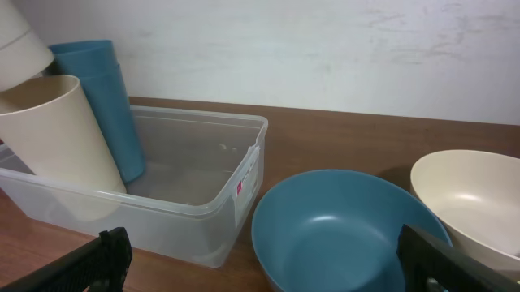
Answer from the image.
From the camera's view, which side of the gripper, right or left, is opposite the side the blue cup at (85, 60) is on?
right
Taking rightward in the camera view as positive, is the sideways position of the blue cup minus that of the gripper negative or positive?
negative
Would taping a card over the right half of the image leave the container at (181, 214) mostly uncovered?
yes
